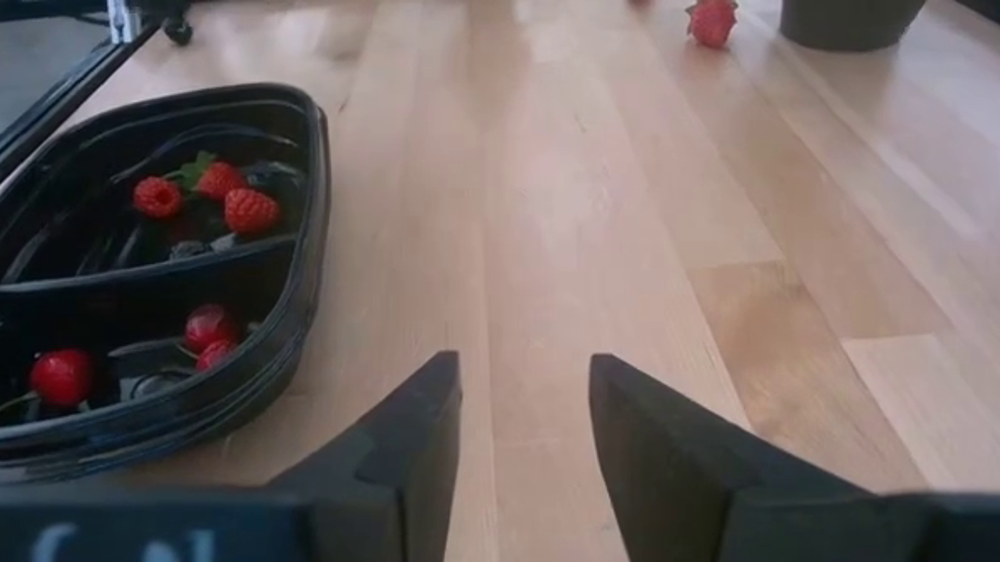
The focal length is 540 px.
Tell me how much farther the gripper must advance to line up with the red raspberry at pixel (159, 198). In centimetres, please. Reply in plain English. Along the tool axis, the red raspberry at pixel (159, 198) sits beyond the tool tip by 20.9 cm.
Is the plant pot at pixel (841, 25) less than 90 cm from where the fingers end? Yes.
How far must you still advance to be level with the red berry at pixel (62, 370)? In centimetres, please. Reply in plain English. The red berry at pixel (62, 370) lies ahead of the gripper tips, along the gripper axis, by 9.2 cm.
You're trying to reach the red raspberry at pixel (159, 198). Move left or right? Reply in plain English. Relative to the end effector, the red raspberry at pixel (159, 198) falls on the left.
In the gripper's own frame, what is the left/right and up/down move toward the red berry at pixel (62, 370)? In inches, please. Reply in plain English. The in-plane displacement from the gripper axis to the red berry at pixel (62, 370) amounts to 6.8 in left and 1.7 in down.
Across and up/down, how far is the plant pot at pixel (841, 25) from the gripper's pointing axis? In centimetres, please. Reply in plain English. To line the gripper up with the plant pot at pixel (841, 25) in its own frame, it should move 24.0 cm right and 10.3 cm up.
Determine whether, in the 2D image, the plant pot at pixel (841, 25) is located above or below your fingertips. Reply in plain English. The plant pot at pixel (841, 25) appears above the fingertips in the 2D image.
